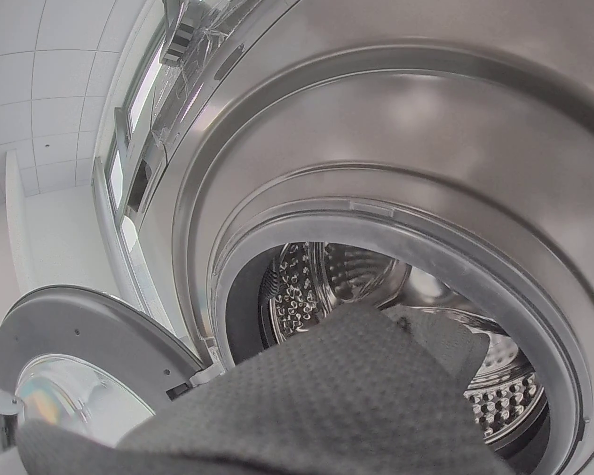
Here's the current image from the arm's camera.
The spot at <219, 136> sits 17.0 cm from the camera.
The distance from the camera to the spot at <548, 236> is 6.2 cm.
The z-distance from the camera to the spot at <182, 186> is 22.0 cm.
